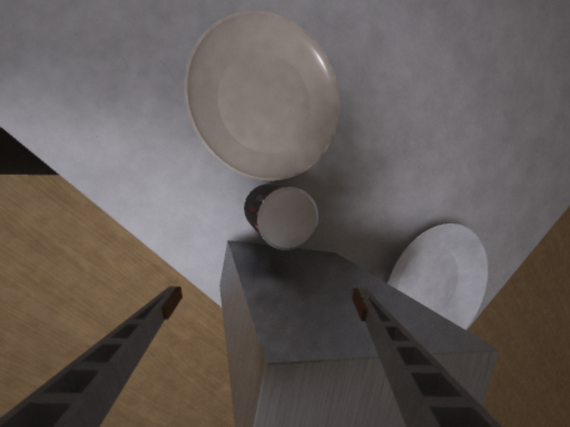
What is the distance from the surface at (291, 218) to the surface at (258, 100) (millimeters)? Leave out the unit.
190

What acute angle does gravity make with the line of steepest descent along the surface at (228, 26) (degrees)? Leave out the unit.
57

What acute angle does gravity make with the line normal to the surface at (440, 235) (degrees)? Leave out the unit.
25

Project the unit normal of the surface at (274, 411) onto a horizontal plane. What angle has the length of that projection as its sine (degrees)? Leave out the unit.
0

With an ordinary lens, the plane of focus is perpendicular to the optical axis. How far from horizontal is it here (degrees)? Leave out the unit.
20

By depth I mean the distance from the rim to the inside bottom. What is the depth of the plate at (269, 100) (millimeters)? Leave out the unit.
18

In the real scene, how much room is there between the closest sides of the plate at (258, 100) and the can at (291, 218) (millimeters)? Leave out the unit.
5

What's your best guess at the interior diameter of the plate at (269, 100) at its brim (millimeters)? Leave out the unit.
213

